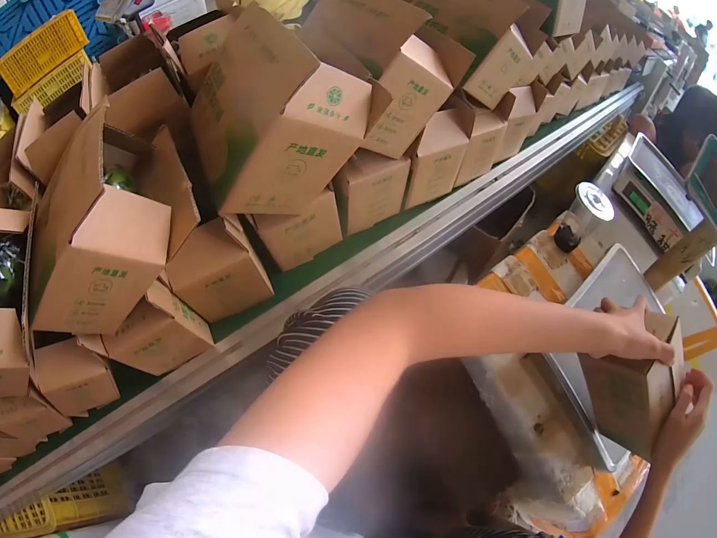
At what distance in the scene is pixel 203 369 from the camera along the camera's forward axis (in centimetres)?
40.0

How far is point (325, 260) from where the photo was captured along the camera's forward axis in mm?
486

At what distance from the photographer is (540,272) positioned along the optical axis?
574mm

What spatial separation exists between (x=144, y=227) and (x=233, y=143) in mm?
107

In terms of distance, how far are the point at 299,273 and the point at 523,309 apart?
1.040 ft

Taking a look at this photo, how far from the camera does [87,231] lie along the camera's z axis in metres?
0.17

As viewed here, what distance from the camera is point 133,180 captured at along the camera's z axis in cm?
29.7

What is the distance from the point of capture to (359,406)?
207 millimetres

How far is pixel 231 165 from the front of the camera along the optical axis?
0.894 feet

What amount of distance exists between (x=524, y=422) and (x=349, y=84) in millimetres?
525

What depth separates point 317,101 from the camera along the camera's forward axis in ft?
0.80

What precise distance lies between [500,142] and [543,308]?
0.36 metres

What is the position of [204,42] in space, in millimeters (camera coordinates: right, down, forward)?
(-165, -270, 298)

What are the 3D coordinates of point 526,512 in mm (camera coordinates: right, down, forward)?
(388, 499, 516)

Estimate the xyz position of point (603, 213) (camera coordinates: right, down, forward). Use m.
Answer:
(0.441, -0.106, 0.480)

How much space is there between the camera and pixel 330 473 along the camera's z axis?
18.5 centimetres
